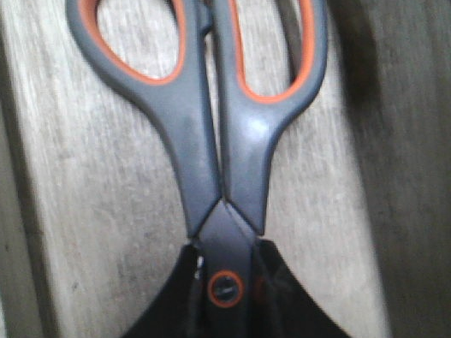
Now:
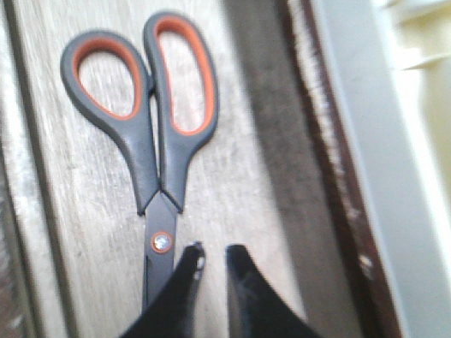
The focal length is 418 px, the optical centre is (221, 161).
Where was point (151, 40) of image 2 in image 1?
out of view
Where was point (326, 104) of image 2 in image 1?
out of view
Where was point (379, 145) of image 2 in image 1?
out of view
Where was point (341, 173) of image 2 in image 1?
out of view
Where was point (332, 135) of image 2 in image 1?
out of view
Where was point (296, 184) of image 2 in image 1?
[399, 186]
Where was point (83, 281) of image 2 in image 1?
[79, 325]
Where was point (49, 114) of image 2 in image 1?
[31, 73]
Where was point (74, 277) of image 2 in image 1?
[67, 320]
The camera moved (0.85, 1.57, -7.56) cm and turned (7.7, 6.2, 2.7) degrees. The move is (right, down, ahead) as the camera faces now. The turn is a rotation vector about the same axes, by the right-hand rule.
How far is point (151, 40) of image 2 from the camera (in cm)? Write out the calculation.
In image 1: out of view, so can't triangulate
Depth ≈ 21.8 cm
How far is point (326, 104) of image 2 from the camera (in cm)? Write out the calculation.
In image 1: out of view, so can't triangulate
Depth ≈ 16.0 cm
